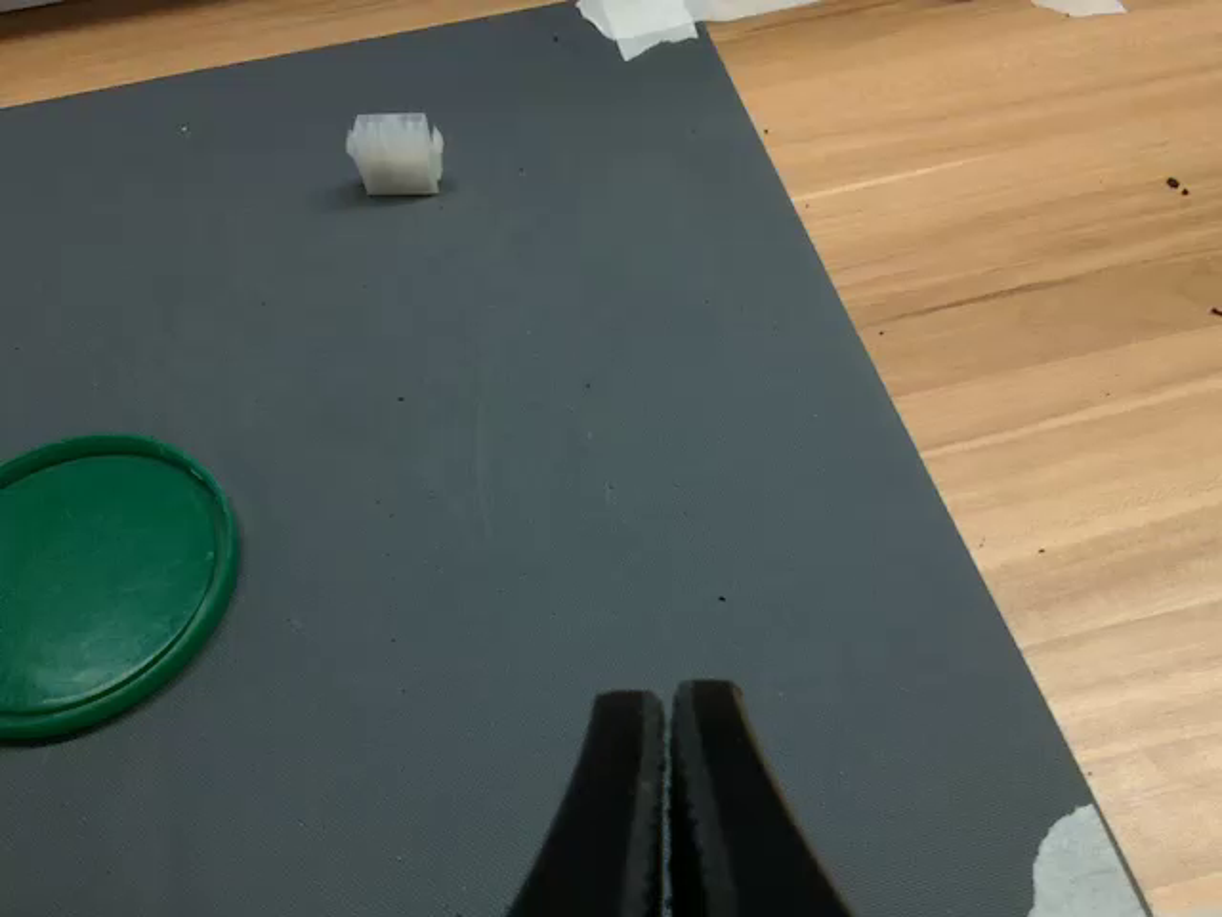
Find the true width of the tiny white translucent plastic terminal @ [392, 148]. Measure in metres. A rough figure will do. roughly 0.03 metres
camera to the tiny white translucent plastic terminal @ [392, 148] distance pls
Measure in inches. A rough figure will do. roughly 15 inches
